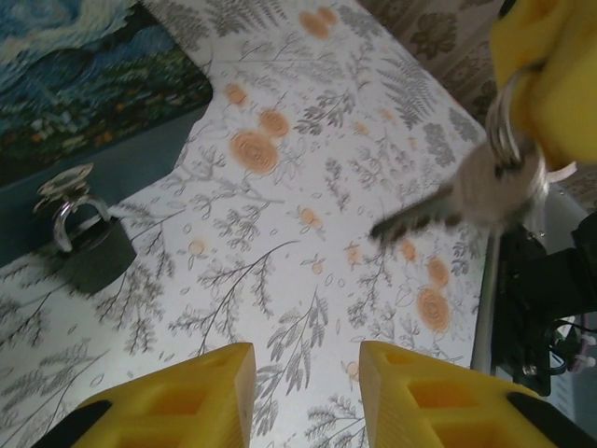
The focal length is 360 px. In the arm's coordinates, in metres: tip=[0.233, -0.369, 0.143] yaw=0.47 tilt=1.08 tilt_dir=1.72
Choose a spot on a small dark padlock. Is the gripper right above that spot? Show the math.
Small dark padlock: pixel (98, 256)
Where the gripper would land: (185, 400)
Gap right in the image ≈ -0.057 m
Gap up in the image ≈ 0.058 m
Image right, in the arm's axes = (cos(yaw), sin(yaw)) = (cos(0.47), sin(0.47)) = (0.892, 0.453)
Image up, in the arm's axes = (-sin(yaw), cos(yaw)) = (-0.453, 0.892)
Move = gap right × image right + gap up × image up = -0.057 × (0.892, 0.453) + 0.058 × (-0.453, 0.892) = (-0.077, 0.026) m
New position = tip + move = (0.233, -0.369) + (-0.077, 0.026) = (0.156, -0.343) m
Distance to move = √((-0.077)² + 0.026²) = 0.081 m
Lined up (within 0.02 m)? 0.081 ≥ 0.02, so no
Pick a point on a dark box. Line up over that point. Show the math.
Dark box: pixel (104, 92)
Where the gripper would land: (185, 400)
Gap right in the image ≈ -0.071 m
Gap up in the image ≈ 0.109 m
Image right, in the arm's axes = (cos(yaw), sin(yaw)) = (cos(0.47), sin(0.47)) = (0.892, 0.453)
Image up, in the arm's axes = (-sin(yaw), cos(yaw)) = (-0.453, 0.892)
Move = gap right × image right + gap up × image up = -0.071 × (0.892, 0.453) + 0.109 × (-0.453, 0.892) = (-0.113, 0.065) m
New position = tip + move = (0.233, -0.369) + (-0.113, 0.065) = (0.120, -0.304) m
Distance to move = √((-0.113)² + 0.065²) = 0.130 m
Already lined up (within 0.02 m)? 0.130 ≥ 0.02, so no
